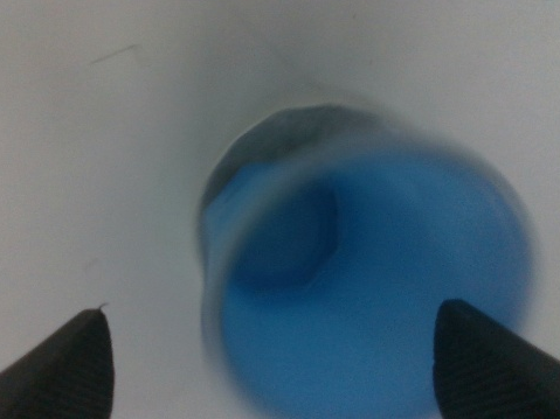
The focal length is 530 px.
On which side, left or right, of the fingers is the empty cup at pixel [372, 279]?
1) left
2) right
2
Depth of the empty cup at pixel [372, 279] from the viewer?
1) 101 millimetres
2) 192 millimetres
2
